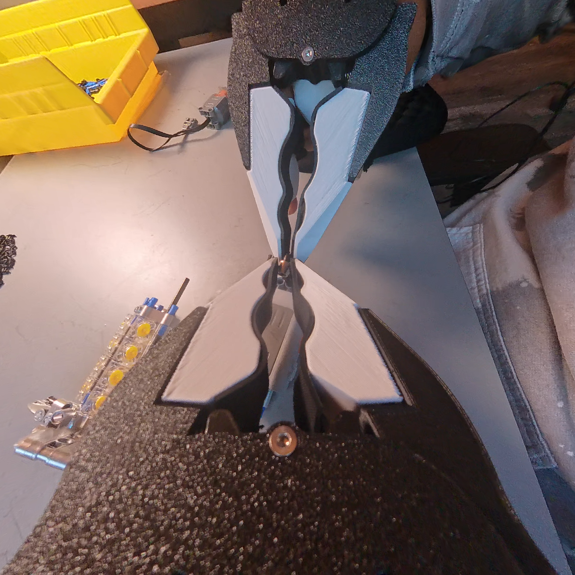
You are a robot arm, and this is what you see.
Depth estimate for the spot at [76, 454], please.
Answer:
0.114 metres
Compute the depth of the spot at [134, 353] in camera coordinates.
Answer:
0.159 metres
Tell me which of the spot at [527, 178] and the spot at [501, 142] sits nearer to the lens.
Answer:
the spot at [527, 178]
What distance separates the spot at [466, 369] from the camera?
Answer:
0.161 metres
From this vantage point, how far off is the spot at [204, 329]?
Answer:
0.086 metres
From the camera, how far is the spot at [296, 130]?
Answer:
0.138 metres
